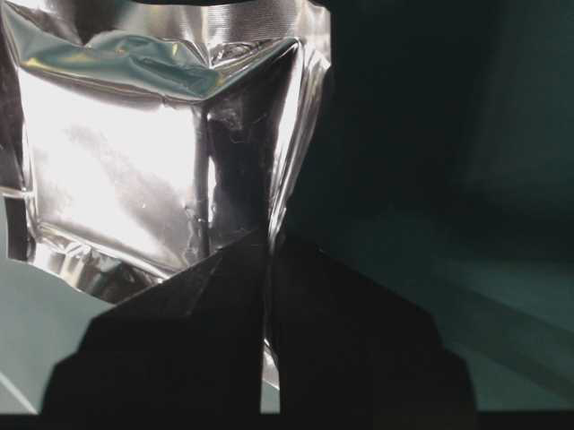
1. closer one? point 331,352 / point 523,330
Point 331,352.
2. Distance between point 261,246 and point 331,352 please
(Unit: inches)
Around 2.2 in.
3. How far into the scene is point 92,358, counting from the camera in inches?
Around 3.1 in.
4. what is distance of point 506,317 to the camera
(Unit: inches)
Around 4.9 in.
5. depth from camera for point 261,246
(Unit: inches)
Around 5.3 in.
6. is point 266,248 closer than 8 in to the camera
Yes.
